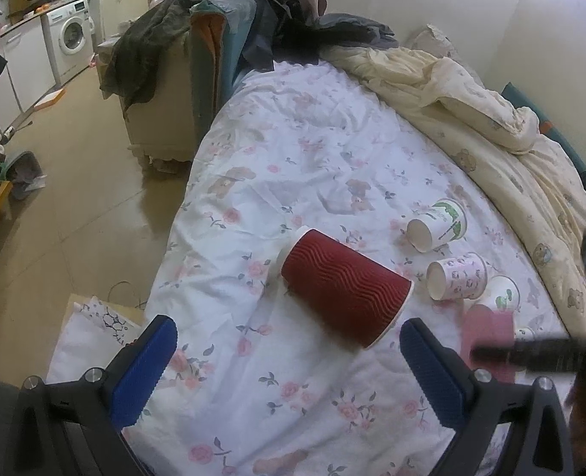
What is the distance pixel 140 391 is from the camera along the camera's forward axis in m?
0.07

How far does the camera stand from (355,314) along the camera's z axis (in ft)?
0.75

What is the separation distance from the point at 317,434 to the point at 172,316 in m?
0.18

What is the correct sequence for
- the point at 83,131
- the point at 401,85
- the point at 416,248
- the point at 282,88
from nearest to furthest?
the point at 416,248 < the point at 282,88 < the point at 401,85 < the point at 83,131

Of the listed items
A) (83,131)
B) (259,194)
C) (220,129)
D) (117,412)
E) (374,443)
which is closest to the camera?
(117,412)

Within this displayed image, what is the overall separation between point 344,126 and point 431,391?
0.52 m

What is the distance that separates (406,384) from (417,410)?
0.04m

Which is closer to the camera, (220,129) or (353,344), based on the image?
(353,344)

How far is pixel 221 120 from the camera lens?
0.45 m

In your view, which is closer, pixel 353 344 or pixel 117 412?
pixel 117 412

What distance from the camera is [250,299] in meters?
0.26

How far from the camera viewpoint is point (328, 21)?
0.76m

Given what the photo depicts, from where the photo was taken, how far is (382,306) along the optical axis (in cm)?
22.0

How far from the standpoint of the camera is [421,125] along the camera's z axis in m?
0.57

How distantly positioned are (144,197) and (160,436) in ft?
3.02

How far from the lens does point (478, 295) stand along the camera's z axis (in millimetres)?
293

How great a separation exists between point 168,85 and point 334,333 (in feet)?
2.49

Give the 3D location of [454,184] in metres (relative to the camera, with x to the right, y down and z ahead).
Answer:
(0.352, -0.118, 0.487)

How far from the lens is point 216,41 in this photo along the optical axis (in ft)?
1.17

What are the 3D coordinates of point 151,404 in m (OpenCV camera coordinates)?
(-0.120, 0.141, 0.166)

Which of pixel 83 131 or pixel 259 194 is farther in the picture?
pixel 83 131

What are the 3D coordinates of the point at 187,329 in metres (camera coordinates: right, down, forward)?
(-0.096, 0.083, 0.216)

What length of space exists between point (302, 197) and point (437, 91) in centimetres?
47.1
